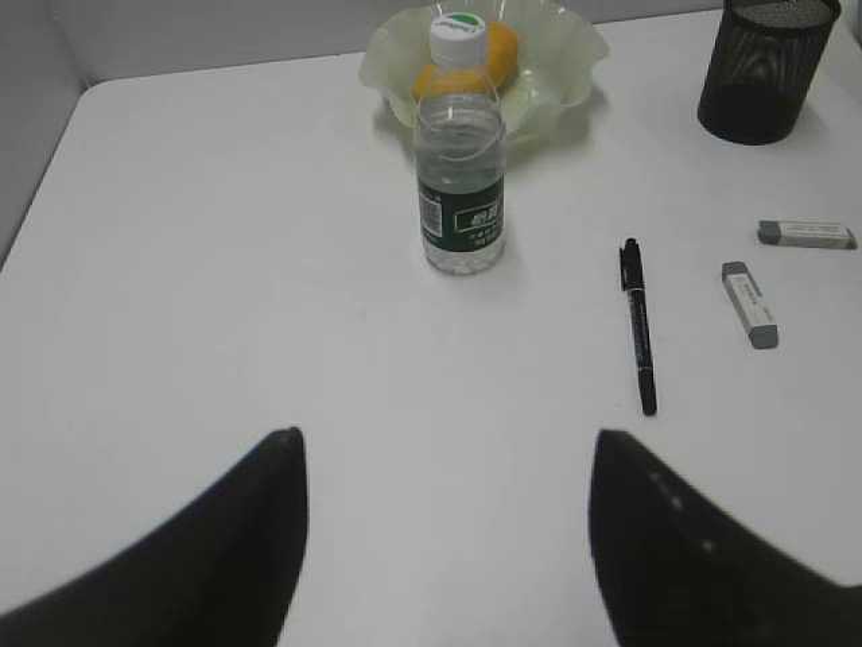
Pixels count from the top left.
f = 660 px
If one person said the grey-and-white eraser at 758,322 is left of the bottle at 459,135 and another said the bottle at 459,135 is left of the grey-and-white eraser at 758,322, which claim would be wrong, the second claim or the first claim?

the first claim

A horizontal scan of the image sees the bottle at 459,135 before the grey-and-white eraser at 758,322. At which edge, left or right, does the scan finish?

right

